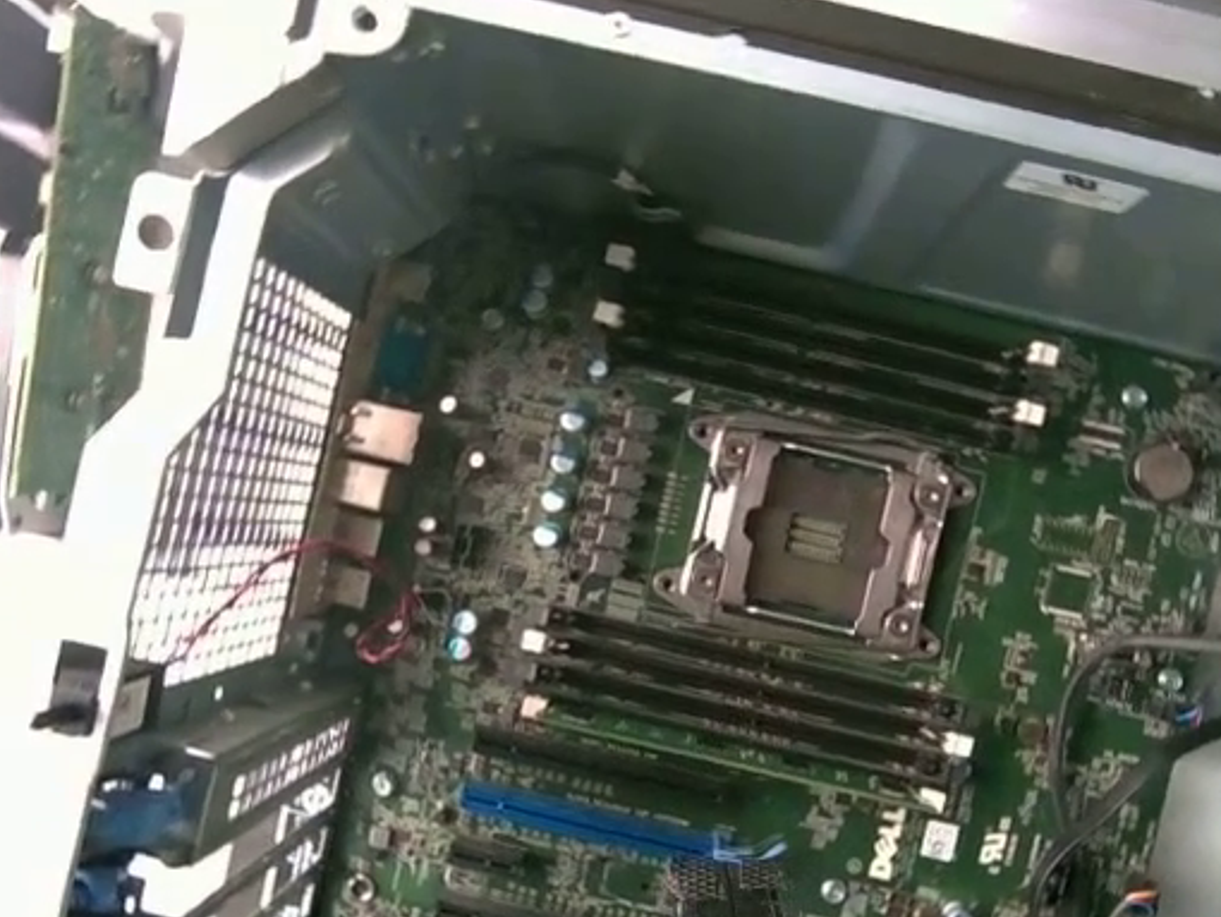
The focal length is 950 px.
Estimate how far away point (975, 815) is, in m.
0.34
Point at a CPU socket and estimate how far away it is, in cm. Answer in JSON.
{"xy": [815, 525], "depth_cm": 33.4}
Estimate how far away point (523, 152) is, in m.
0.28
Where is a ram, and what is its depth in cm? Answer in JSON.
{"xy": [96, 259], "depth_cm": 30.0}
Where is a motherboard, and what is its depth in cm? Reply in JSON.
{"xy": [1066, 597], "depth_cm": 33.5}
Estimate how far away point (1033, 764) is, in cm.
33.4
